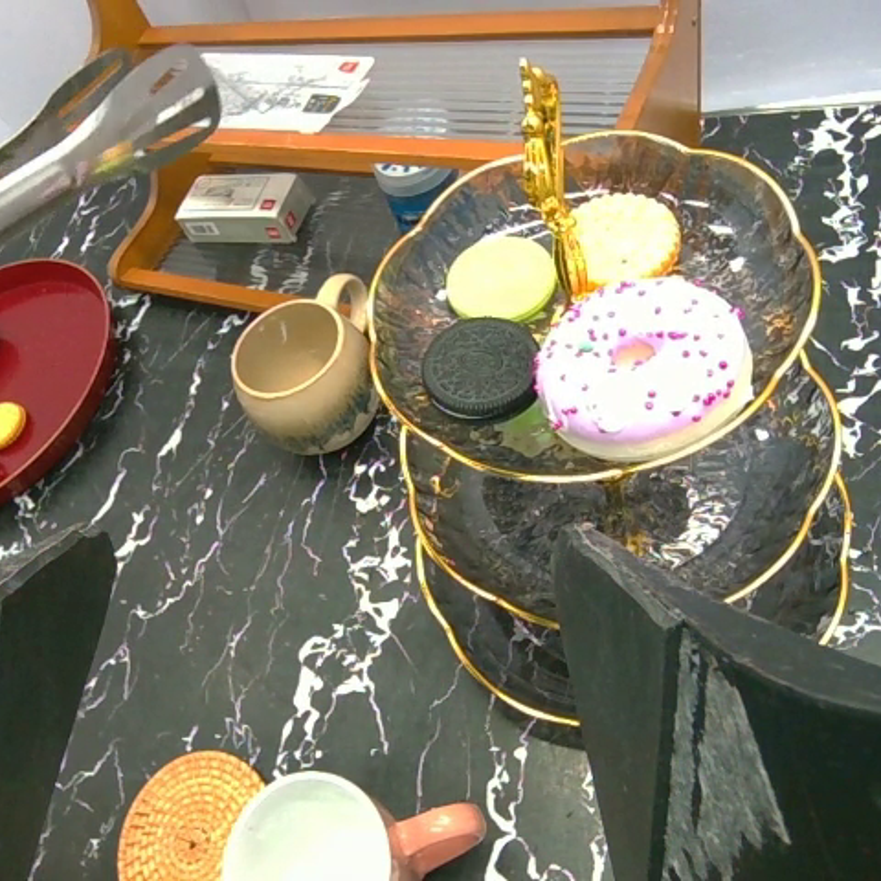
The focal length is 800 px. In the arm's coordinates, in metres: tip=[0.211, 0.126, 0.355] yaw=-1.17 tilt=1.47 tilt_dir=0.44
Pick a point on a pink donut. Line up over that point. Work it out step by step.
Pink donut: pixel (645, 353)
Going straight down, the gripper lands at: (576, 821)
Error right in the image ≈ 0.071 m
Error up in the image ≈ 0.096 m
Image right, in the arm's axes = (cos(yaw), sin(yaw)) = (cos(-1.17), sin(-1.17)) = (0.390, -0.921)
Image up, in the arm's axes = (-sin(yaw), cos(yaw)) = (0.921, 0.390)
Move = error right * image right + error up * image up = 0.071 * (0.390, -0.921) + 0.096 * (0.921, 0.390) = (0.116, -0.028) m
Target = tip + move = (0.211, 0.126) + (0.116, -0.028) = (0.327, 0.098) m
Distance to move = sqrt(0.116^2 + (-0.028)^2) = 0.119 m
Lined up before the move (within 0.02 m)? 0.119 >= 0.02, so no
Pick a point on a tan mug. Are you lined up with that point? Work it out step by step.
Tan mug: pixel (300, 356)
Going straight down, the gripper lands at: (576, 821)
Error right in the image ≈ -0.142 m
Error up in the image ≈ 0.310 m
Image right, in the arm's axes = (cos(yaw), sin(yaw)) = (cos(-1.17), sin(-1.17)) = (0.390, -0.921)
Image up, in the arm's axes = (-sin(yaw), cos(yaw)) = (0.921, 0.390)
Move = error right * image right + error up * image up = -0.142 * (0.390, -0.921) + 0.310 * (0.921, 0.390) = (0.230, 0.252) m
Target = tip + move = (0.211, 0.126) + (0.230, 0.252) = (0.441, 0.378) m
Distance to move = sqrt(0.230^2 + 0.252^2) = 0.341 m
Lined up (within 0.02 m)? 0.341 >= 0.02, so no
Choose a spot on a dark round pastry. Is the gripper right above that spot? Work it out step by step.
Dark round pastry: pixel (478, 366)
Going straight down, the gripper lands at: (576, 821)
Error right in the image ≈ 0.014 m, ignoring height (the point only appears left of the landing spot because of the viewpoint)
Error up in the image ≈ 0.122 m
Image right, in the arm's axes = (cos(yaw), sin(yaw)) = (cos(-1.17), sin(-1.17)) = (0.390, -0.921)
Image up, in the arm's axes = (-sin(yaw), cos(yaw)) = (0.921, 0.390)
Move = error right * image right + error up * image up = 0.014 * (0.390, -0.921) + 0.122 * (0.921, 0.390) = (0.118, 0.035) m
Target = tip + move = (0.211, 0.126) + (0.118, 0.035) = (0.329, 0.161) m
Distance to move = sqrt(0.118^2 + 0.035^2) = 0.123 m
Lined up (within 0.02 m)? 0.123 >= 0.02, so no
